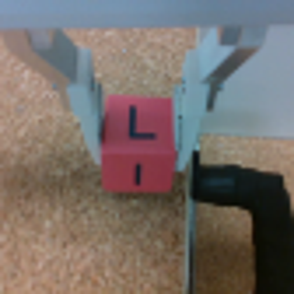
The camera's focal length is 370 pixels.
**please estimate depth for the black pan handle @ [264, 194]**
10.4 inches

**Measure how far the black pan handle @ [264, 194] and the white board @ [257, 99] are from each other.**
7.7 inches

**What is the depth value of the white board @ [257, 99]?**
17.1 inches

